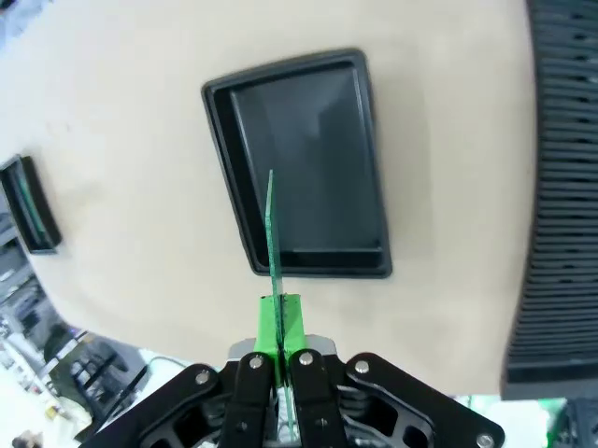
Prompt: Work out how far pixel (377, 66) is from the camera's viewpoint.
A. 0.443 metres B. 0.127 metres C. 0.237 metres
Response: C

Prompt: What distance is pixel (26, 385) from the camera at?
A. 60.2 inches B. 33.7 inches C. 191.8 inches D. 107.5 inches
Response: A

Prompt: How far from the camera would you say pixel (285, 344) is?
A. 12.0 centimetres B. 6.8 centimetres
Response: A

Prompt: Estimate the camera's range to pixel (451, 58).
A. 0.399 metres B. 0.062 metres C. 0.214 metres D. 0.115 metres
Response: C

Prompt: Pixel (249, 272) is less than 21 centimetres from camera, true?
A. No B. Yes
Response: A

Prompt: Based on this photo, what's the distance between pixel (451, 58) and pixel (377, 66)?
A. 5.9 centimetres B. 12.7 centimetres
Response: A

